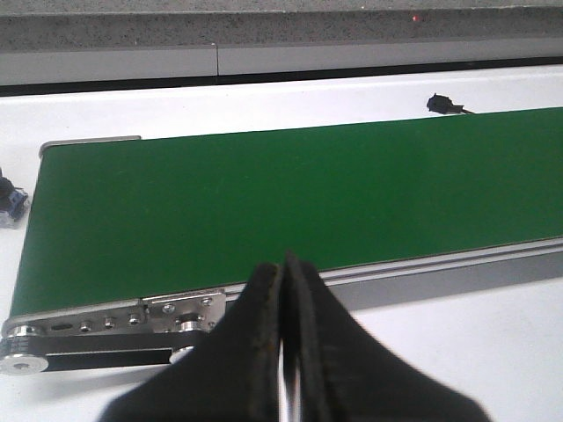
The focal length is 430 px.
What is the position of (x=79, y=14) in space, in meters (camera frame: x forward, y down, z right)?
(0.441, -0.180, -0.206)

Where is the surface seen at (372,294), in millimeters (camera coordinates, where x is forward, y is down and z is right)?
(345, 82, 72)

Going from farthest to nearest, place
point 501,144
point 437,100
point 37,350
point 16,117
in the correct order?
point 437,100
point 16,117
point 501,144
point 37,350

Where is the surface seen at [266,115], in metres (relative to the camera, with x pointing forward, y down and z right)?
(0.514, -0.091, -0.018)

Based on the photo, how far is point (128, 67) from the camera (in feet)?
1.671

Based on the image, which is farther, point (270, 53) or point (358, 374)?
point (270, 53)

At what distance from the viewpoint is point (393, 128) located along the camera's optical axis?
404 millimetres

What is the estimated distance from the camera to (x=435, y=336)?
1.127 ft

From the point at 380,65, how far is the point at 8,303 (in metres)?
0.497

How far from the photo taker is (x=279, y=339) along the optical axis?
0.096m

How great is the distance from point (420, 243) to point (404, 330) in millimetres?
77

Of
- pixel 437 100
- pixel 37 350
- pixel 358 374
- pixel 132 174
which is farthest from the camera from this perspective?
pixel 437 100

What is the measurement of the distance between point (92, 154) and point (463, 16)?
459 millimetres

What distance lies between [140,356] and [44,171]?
6.42 inches

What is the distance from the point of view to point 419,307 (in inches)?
14.17

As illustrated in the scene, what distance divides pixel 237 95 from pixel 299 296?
0.464m

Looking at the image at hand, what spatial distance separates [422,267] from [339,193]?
83mm

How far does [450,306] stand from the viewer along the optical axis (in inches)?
14.26

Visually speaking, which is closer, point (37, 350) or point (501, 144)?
point (37, 350)

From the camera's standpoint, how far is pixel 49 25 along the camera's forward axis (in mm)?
445

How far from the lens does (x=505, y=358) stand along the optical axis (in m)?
0.337

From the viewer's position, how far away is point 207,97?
1.731ft

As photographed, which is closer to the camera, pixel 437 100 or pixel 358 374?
pixel 358 374
